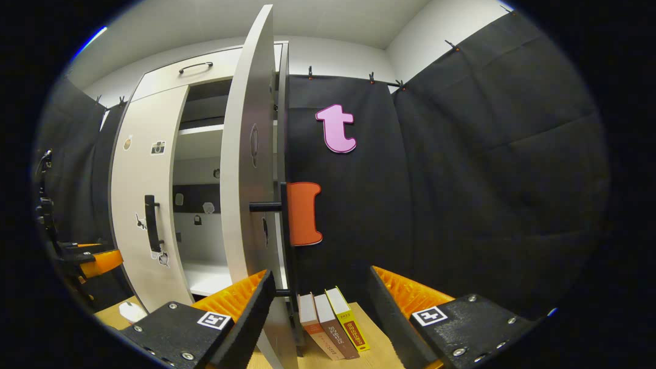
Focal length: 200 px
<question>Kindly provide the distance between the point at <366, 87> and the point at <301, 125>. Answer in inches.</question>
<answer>I'd say 14.2 inches.</answer>
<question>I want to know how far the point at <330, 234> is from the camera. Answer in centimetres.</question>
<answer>Somewhere near 63.3 centimetres.</answer>
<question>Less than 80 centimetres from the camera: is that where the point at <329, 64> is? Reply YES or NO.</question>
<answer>NO</answer>
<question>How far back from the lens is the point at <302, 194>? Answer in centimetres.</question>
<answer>It's 63.8 centimetres away.</answer>
